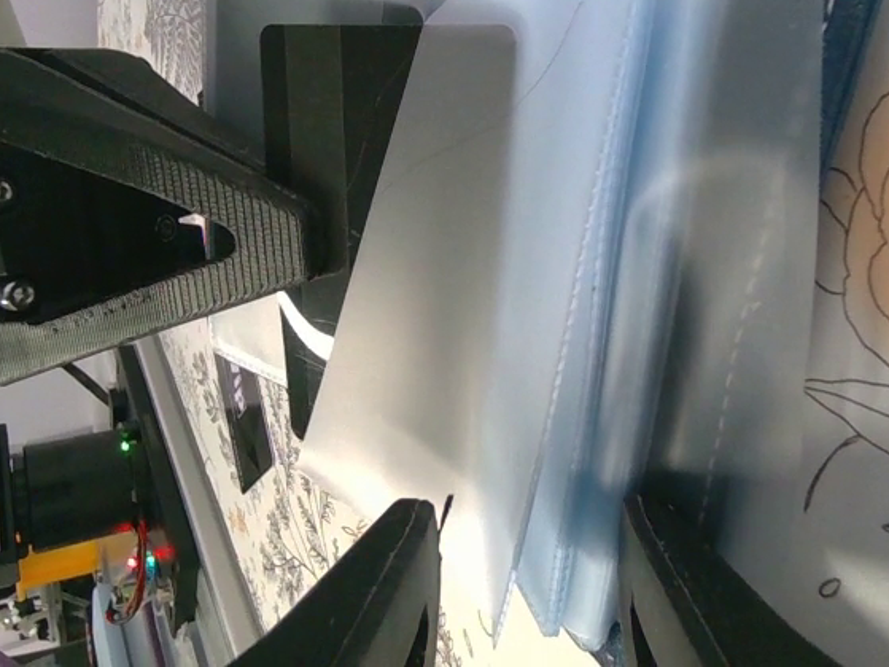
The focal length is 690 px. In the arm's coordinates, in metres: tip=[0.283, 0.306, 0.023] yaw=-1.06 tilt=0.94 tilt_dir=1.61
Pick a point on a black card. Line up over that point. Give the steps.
Black card: pixel (242, 403)
Going straight down, the gripper lands at: (553, 529)
Offset right in the picture ≈ -0.208 m
Offset up in the picture ≈ -0.020 m, ignoring height (the point only appears above the landing spot because of the viewpoint)
Picture right, in the arm's axes = (cos(yaw), sin(yaw)) = (cos(-1.06), sin(-1.06)) = (0.489, -0.872)
Picture up, in the arm's axes = (-sin(yaw), cos(yaw)) = (0.872, 0.489)
Move = offset right · picture right + offset up · picture up = -0.208 · (0.489, -0.872) + (-0.020) · (0.872, 0.489) = (-0.119, 0.172) m
New position = tip + move = (0.283, 0.306) + (-0.119, 0.172) = (0.164, 0.478) m
Length of the move = √((-0.119)² + 0.172²) = 0.209 m
Lined up before moving (within 0.02 m)? 0.209 ≥ 0.02, so no
